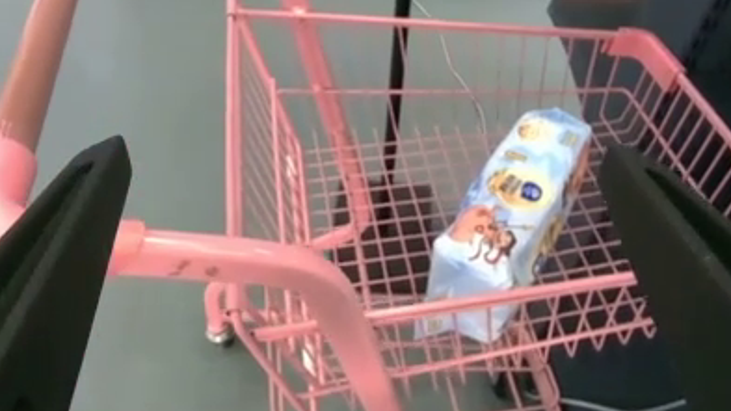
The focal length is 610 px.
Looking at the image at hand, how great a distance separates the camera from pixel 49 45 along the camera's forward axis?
14.61 inches

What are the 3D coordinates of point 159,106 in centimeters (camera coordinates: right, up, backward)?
(-57.1, 27.0, -164.5)

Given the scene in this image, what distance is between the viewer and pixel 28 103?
1.086ft

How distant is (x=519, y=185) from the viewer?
0.571 metres

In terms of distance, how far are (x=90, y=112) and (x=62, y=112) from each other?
0.073 meters

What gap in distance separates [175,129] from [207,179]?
0.662ft

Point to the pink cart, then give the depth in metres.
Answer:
[175, 246], 0.293 metres

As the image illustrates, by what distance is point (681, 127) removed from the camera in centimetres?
67.8

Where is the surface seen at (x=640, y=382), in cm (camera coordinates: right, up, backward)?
(46.1, -29.8, -108.6)

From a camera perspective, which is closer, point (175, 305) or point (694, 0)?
point (694, 0)

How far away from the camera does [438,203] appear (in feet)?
4.636

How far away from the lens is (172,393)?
3.668ft

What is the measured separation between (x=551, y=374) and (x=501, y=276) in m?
0.620

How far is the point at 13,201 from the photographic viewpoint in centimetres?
28.5

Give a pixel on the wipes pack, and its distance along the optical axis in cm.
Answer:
(510, 224), 53.7 cm

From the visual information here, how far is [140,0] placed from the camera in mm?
1940

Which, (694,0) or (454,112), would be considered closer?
(694,0)

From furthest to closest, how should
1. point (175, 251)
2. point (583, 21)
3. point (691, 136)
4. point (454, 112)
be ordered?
point (454, 112)
point (583, 21)
point (691, 136)
point (175, 251)

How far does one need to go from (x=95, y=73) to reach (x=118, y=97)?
13.1cm
